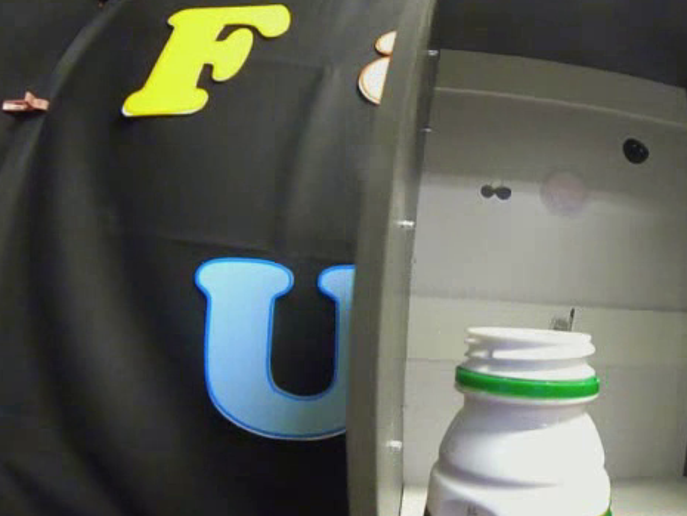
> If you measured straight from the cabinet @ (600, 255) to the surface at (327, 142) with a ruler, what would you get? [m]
0.48m.
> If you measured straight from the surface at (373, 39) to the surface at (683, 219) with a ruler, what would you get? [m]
0.67m.
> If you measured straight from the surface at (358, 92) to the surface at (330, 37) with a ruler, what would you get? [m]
0.17m.
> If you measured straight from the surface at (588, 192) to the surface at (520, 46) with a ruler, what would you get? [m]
0.24m.
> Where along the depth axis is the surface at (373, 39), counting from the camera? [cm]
83cm.
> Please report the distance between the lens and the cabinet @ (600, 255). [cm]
48cm.
